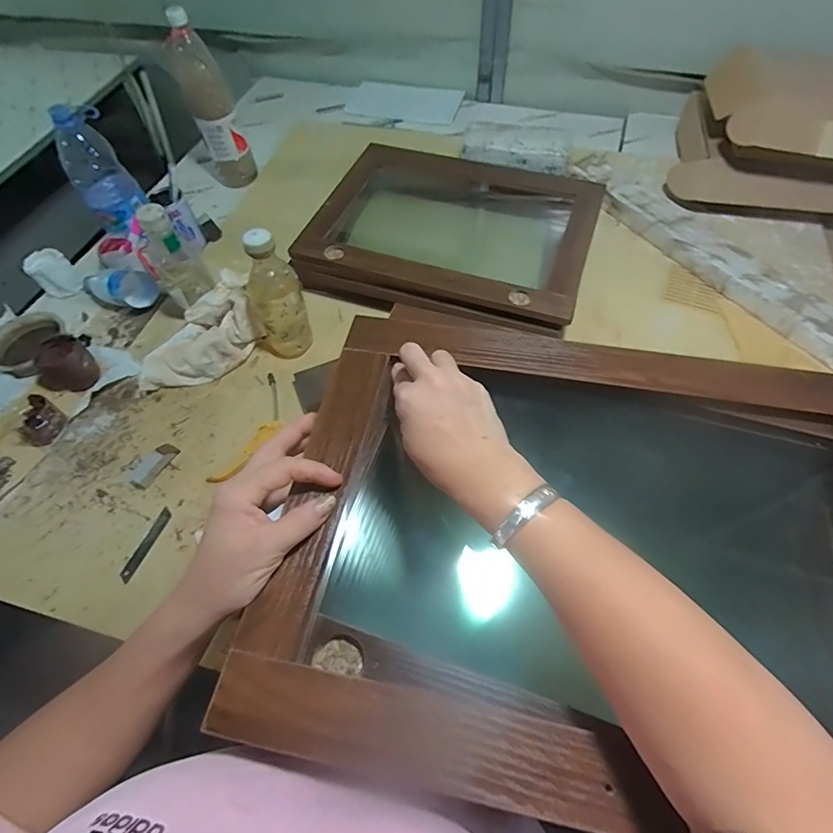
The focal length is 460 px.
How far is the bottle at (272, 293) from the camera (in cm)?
68.8
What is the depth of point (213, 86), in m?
0.885
